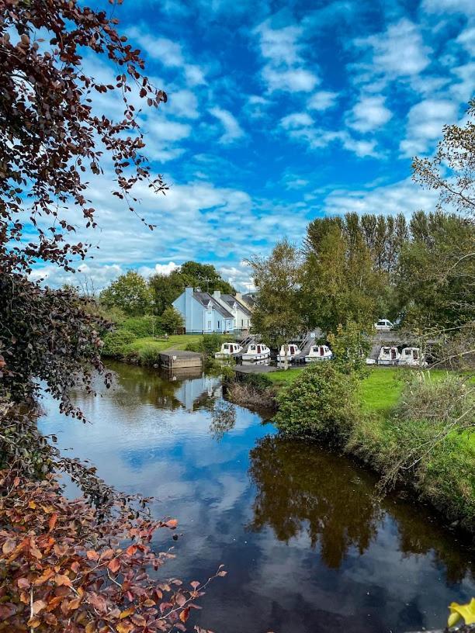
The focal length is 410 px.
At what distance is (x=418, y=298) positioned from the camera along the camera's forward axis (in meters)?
23.8

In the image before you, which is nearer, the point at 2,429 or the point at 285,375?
the point at 2,429

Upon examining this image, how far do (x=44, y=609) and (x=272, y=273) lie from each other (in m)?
25.0

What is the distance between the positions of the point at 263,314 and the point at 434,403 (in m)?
19.2

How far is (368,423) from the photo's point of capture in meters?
13.4

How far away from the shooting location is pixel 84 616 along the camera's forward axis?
2.15 metres

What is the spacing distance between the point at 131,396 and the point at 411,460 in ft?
58.4

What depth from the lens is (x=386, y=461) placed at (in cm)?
1129

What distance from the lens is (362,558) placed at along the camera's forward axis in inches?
340

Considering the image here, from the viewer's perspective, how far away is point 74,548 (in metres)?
2.40

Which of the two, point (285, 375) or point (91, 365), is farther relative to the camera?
point (285, 375)

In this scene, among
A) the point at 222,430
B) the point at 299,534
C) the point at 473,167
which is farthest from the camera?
the point at 222,430

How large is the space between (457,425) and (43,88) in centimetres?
851

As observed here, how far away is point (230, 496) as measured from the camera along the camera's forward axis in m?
11.4

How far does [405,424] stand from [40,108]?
11522 mm

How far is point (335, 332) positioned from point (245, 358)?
10263 millimetres

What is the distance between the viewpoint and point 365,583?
25.6 feet

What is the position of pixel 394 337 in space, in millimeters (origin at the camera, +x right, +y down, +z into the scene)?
(4908, 667, 12664)

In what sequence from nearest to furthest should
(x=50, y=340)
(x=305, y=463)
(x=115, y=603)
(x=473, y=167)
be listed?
(x=115, y=603) < (x=50, y=340) < (x=473, y=167) < (x=305, y=463)

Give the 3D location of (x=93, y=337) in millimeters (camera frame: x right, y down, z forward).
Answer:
(-1400, 208, 3943)

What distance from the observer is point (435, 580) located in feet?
25.7

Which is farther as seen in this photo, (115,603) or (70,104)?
(70,104)

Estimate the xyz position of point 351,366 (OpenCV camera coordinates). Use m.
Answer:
(4.83, 2.11, 17.11)
